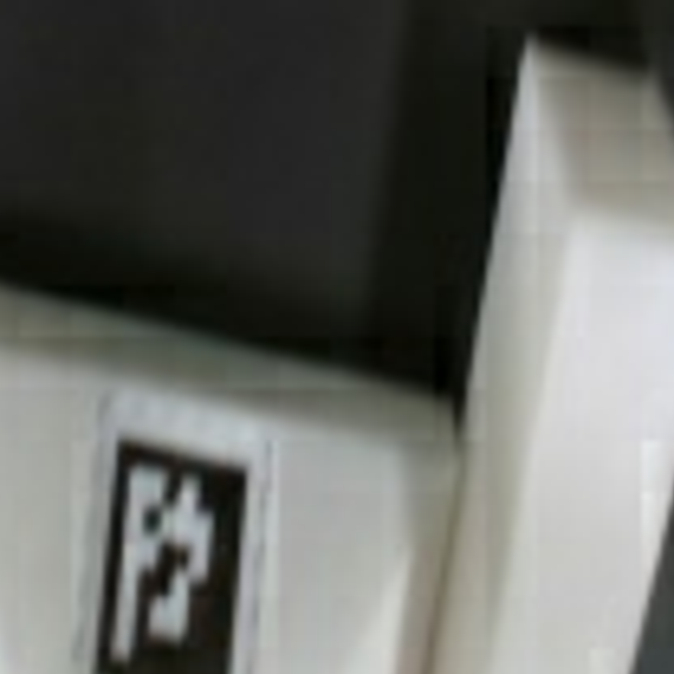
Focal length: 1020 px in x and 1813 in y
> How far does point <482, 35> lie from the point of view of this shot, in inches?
6.0
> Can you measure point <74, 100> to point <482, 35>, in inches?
2.4
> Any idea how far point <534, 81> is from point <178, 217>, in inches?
2.2
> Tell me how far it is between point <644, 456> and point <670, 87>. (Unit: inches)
1.5
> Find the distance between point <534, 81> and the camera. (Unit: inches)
5.9
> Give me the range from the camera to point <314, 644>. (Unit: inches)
6.7
